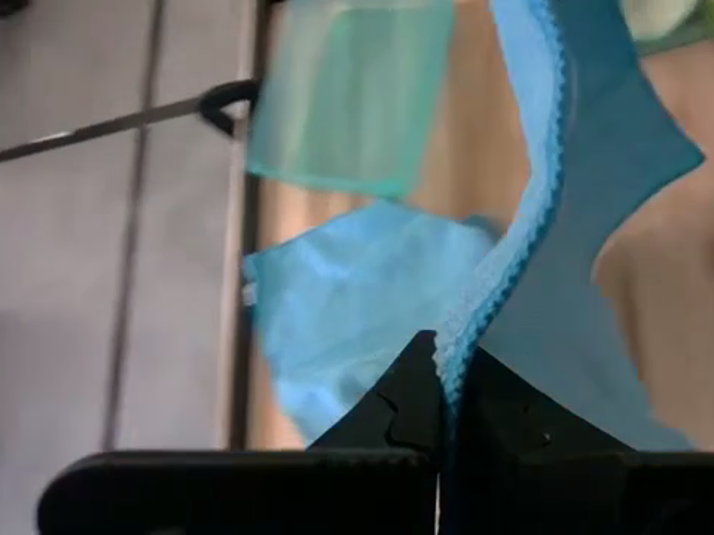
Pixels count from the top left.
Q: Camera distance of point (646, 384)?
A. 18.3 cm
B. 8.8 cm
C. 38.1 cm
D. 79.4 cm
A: C.
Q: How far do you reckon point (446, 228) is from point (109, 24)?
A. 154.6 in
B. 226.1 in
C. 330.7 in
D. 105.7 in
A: D.
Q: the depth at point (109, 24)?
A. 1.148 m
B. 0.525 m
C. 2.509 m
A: C.
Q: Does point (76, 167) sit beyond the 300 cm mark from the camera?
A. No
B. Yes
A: A.
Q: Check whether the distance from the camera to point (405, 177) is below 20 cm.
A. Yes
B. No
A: B.
